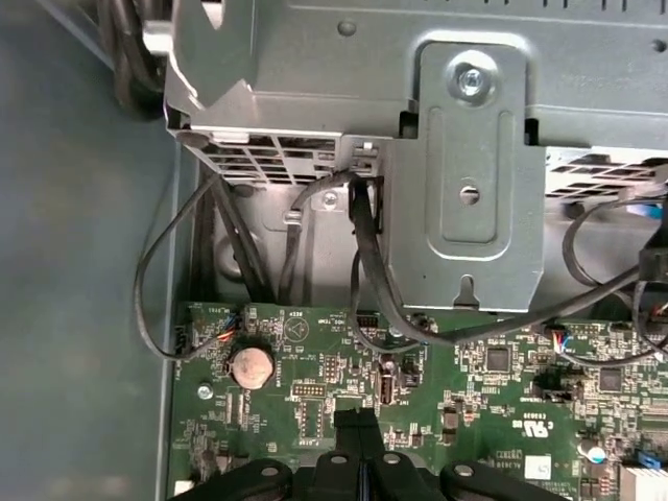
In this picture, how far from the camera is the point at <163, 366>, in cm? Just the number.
19.9
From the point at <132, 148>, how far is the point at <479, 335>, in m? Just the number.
0.174
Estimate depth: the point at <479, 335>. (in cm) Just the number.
19.9
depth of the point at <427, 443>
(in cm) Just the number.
20.6
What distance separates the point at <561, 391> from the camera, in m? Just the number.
0.198
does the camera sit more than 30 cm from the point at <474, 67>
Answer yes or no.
No.
